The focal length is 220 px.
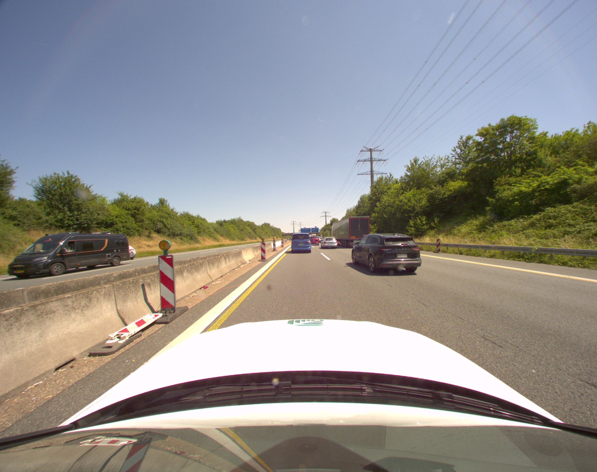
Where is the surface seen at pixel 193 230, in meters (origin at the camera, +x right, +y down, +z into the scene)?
(-26.48, -1.07, 53.95)

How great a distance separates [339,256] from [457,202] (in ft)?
71.8

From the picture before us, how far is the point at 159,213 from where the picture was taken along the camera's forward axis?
4625cm

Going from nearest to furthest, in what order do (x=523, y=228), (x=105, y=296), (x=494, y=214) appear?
1. (x=105, y=296)
2. (x=523, y=228)
3. (x=494, y=214)

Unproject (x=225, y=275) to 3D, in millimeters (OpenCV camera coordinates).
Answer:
(-3157, 1641, 9090)

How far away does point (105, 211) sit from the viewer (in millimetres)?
33319

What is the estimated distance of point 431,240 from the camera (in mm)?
22415

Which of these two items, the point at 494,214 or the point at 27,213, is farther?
the point at 27,213

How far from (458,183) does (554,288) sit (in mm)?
28292

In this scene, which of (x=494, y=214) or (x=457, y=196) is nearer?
(x=494, y=214)

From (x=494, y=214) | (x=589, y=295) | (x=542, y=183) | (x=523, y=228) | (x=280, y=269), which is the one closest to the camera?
(x=589, y=295)

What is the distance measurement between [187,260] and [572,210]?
26994 millimetres

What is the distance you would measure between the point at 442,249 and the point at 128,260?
26.7 meters

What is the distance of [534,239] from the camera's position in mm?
14316

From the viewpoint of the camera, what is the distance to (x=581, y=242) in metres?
11.9

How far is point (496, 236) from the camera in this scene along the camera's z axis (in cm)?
1627

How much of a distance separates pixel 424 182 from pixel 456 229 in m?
15.4

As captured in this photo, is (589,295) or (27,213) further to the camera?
(27,213)

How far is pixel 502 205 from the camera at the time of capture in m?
19.4

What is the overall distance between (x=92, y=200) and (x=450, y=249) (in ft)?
144

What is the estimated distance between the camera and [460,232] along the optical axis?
22.9 metres

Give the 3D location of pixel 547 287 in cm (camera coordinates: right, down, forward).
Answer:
(677, 143, 619)

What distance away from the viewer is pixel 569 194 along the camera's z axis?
15814 mm
